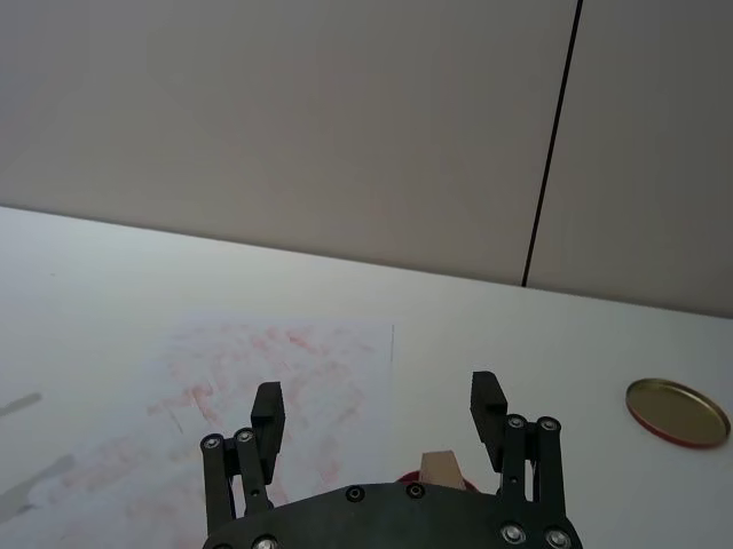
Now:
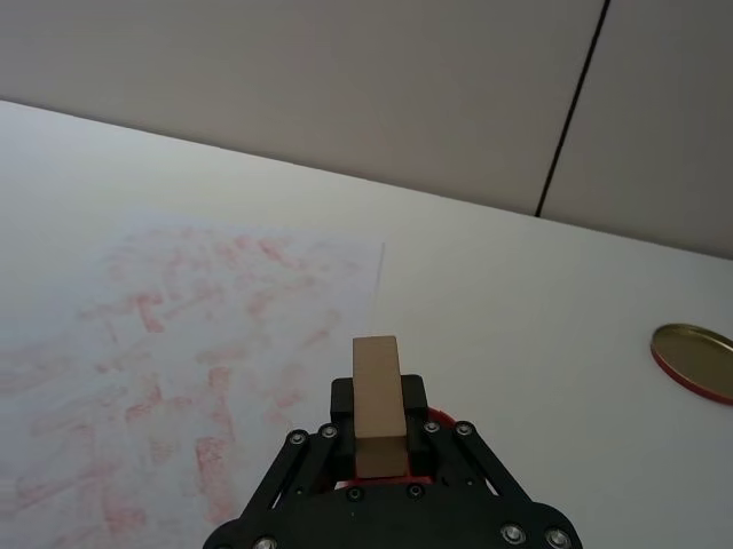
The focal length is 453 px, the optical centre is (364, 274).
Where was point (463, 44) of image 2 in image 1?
[445, 154]
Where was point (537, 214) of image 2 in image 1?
[524, 284]
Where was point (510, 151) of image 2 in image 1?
[493, 235]
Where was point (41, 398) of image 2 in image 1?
[129, 486]
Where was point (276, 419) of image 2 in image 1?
[321, 490]
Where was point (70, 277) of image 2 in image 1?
[133, 376]
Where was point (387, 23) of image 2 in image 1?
[381, 140]
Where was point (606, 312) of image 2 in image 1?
[587, 373]
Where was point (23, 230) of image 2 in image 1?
[87, 336]
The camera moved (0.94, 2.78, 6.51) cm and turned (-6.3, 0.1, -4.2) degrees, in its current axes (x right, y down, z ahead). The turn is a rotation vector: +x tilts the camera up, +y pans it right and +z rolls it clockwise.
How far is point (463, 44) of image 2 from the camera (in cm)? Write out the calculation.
Same point in image 1: (445, 154)
Lens distortion: small
With the camera's turn undone = (445, 154) rotated by (6.3, -0.1, 4.2) degrees = (458, 106)
Parallax in y = 106 - 44 = 62 px
Pixels from centre = 106 - 274 = -168 px
Depth = (focal length * move down - pixels from centre * move ahead) / parallax = (453 * 2.78 - (-168) * 6.51) / 62 = (1259.34 - (-1093.68)) / 62 = 2353.02 / 62 = 38.0 cm
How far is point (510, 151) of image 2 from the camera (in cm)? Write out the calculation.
Same point in image 1: (493, 235)
Lens distortion: small
With the camera's turn undone = (493, 235) rotated by (6.3, -0.1, 4.2) degrees = (498, 194)
Parallax in y = 194 - 151 = 43 px
Pixels from centre = 194 - 274 = -80 px
Depth = (focal length * move down - pixels from centre * move ahead) / parallax = (453 * 2.78 - (-80) * 6.51) / 43 = (1259.34 - (-520.8)) / 43 = 1780.14 / 43 = 41.4 cm
